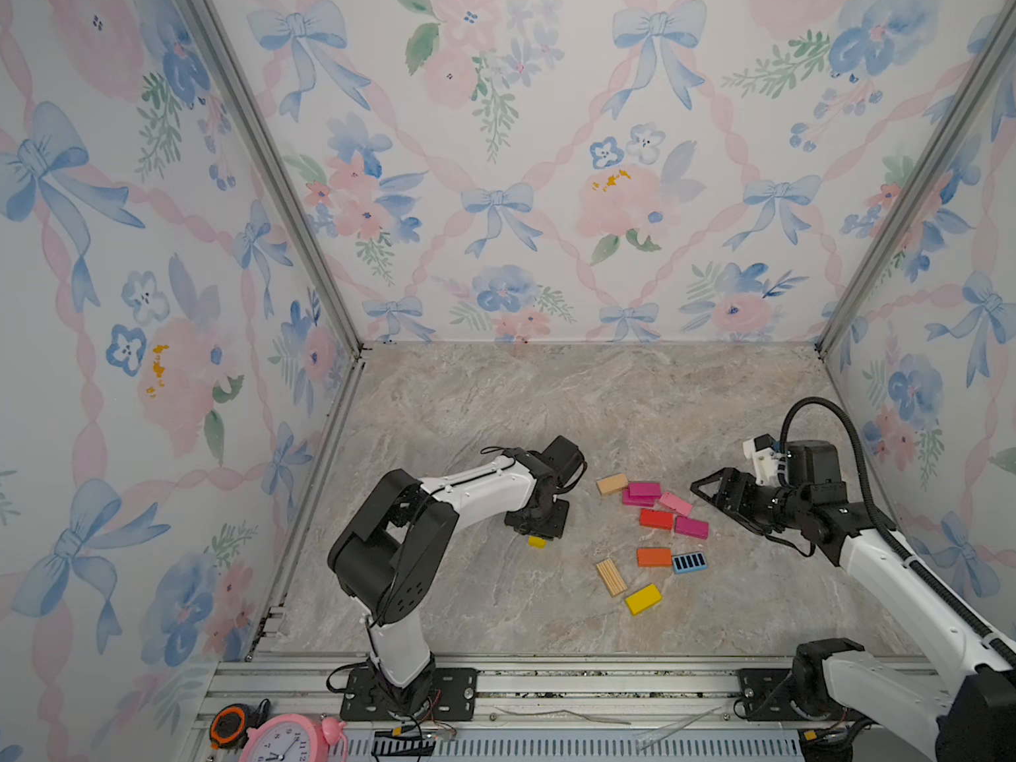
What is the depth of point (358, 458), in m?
1.030
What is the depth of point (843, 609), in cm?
84.1
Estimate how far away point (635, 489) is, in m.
0.973
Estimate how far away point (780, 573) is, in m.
0.884
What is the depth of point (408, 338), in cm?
126.4
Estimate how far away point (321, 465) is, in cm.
106.0
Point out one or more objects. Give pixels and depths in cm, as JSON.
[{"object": "magenta block flat", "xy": [685, 524], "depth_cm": 93.5}, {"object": "aluminium front rail", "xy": [683, 701], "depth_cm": 76.8}, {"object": "blue slotted block", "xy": [695, 561], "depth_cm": 88.3}, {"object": "red block", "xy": [652, 518], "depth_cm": 94.6}, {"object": "tan wooden block", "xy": [609, 484], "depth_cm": 98.6}, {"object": "yellow block", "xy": [650, 596], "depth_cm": 85.2}]
